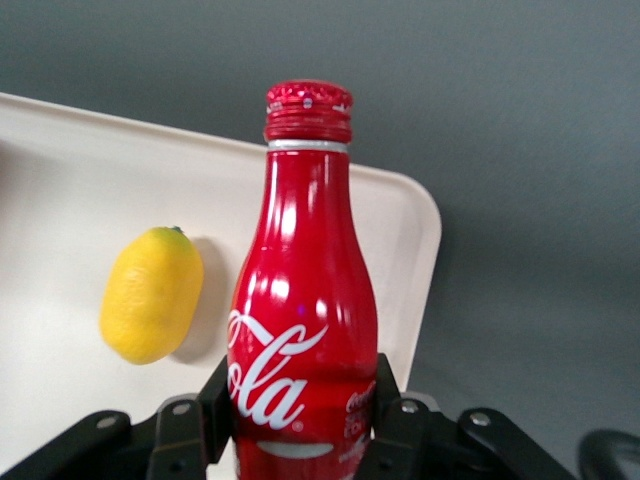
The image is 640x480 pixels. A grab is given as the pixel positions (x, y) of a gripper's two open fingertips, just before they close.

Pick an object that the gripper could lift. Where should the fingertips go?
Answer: [[128, 236], [195, 357]]

